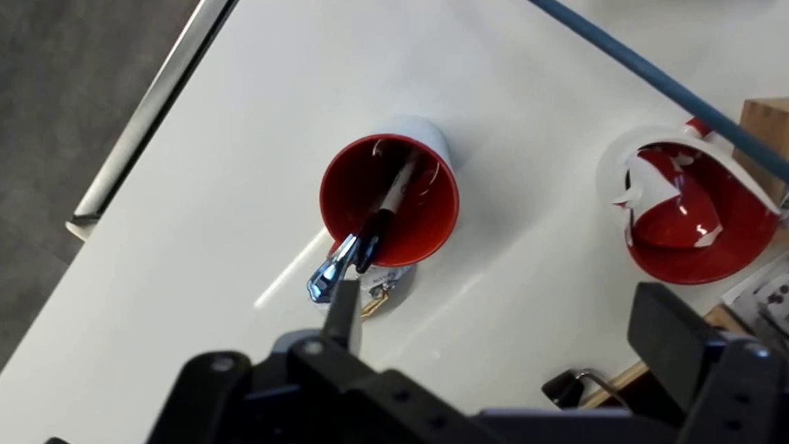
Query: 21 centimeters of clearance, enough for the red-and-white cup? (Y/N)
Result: Y.
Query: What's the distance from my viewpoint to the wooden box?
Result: Approximately 34.6 centimeters.
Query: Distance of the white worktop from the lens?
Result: Approximately 44.8 centimeters.
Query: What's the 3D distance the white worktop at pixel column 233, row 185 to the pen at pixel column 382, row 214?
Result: Approximately 16.7 centimeters.
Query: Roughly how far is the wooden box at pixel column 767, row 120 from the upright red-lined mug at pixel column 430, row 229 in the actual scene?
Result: Approximately 24.3 centimeters.
